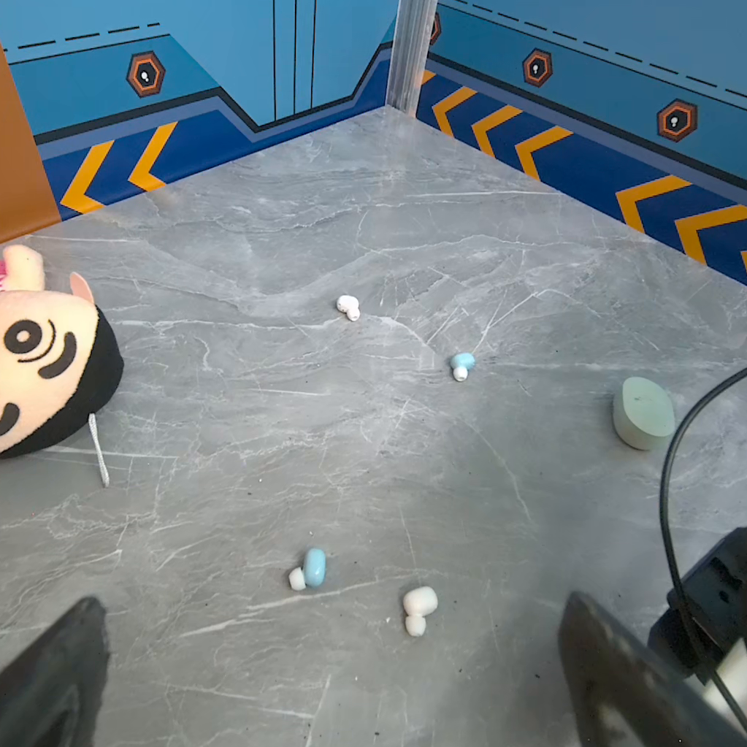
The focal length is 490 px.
> Going by the picture, should the mint charging case at (641, 412) be shifted left or right to make it more off-centre?
Right.
> Rotate the picture so its right edge becomes the top. Is the white earbud at (347, 306) now below or above the pale blue earbud at (462, 364)?
Below.
> Which way in the image would the pale blue earbud at (462, 364) need to slide to cover the white earbud at (347, 306), left or right?
Left.
